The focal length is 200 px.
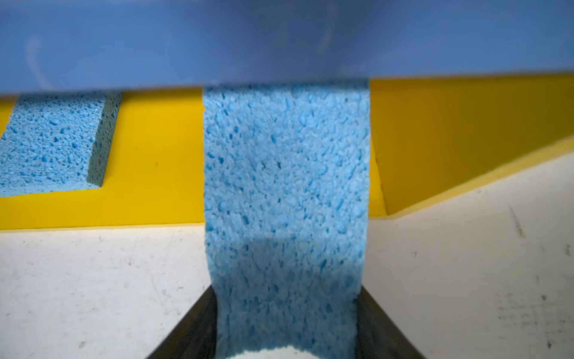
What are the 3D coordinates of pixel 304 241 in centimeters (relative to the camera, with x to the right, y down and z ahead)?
(0.8, 2.5, 8.4)

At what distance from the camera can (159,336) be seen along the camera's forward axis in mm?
132

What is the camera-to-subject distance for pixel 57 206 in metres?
0.15

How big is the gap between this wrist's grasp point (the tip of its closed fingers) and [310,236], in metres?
0.03

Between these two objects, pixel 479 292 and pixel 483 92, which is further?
pixel 479 292

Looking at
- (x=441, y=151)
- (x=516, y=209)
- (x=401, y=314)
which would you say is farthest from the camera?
(x=516, y=209)

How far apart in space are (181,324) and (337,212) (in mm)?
68

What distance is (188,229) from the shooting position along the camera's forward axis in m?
0.15

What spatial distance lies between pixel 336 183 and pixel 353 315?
0.05m

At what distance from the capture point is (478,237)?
0.491 ft

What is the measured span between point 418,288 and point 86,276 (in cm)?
23.6

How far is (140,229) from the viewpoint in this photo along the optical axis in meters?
0.16

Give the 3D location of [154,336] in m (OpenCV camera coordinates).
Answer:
(-0.087, 0.097, 0.132)

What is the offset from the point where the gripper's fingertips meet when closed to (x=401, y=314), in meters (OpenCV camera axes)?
(0.076, 0.034, 0.039)

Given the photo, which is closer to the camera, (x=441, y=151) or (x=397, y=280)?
(x=441, y=151)

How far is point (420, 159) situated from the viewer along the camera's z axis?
10.8 centimetres

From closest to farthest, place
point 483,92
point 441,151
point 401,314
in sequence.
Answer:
point 483,92 < point 441,151 < point 401,314

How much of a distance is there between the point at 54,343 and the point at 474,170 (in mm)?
253

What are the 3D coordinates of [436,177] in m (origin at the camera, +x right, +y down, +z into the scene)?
(0.073, 0.000, 0.097)

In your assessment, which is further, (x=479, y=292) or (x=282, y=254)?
(x=479, y=292)

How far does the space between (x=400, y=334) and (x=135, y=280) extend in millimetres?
166

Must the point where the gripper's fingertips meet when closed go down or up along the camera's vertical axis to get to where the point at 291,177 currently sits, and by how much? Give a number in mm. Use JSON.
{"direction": "up", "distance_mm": 51}

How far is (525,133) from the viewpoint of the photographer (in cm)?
6.0

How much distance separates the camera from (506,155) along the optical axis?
6.5 centimetres

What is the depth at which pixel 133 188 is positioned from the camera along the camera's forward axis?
155 mm

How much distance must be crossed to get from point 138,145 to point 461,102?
210 millimetres

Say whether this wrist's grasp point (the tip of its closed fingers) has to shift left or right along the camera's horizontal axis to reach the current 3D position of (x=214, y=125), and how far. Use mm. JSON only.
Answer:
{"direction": "left", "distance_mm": 32}
